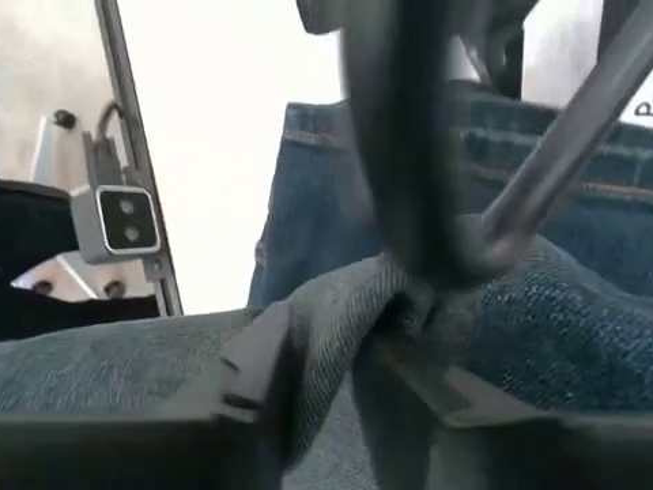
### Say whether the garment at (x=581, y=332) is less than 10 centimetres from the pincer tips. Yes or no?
yes

